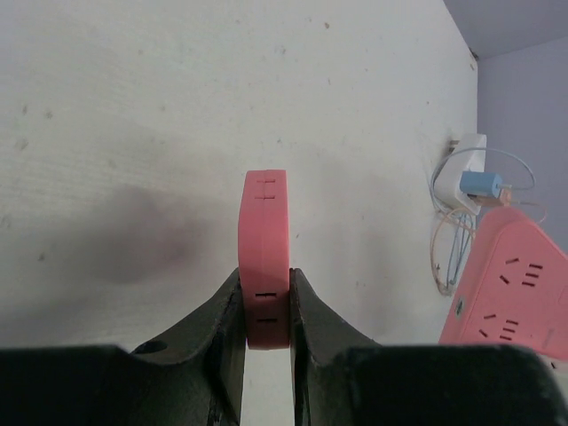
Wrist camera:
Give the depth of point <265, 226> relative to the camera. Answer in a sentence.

The camera is 11.4 centimeters from point <265, 226>.

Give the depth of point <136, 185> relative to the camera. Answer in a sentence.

The camera is 16.6 centimeters from point <136, 185>.

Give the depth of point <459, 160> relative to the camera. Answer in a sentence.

The camera is 49.3 centimeters from point <459, 160>.

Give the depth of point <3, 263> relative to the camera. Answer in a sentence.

The camera is 12.8 centimeters from point <3, 263>.

